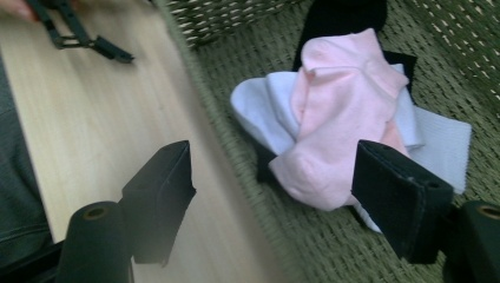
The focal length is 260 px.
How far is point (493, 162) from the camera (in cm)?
24.1
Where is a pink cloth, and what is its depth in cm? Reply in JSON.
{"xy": [349, 85], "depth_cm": 21.1}
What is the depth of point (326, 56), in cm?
22.7
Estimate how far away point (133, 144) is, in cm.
27.1
